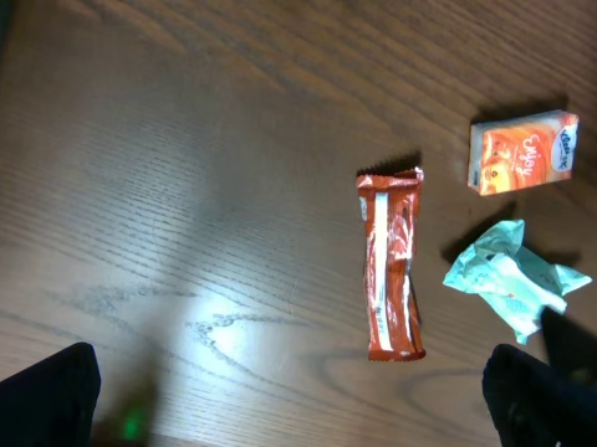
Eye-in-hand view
Give me the width of the orange tissue pack, please.
Options: 5 cm | 11 cm
5 cm
Depth of the orange tissue pack from the viewer?
Options: 17 cm | 29 cm
29 cm
How long would the orange tissue pack be if I held it up to a ruler?
Options: 13 cm | 8 cm | 22 cm | 37 cm
8 cm
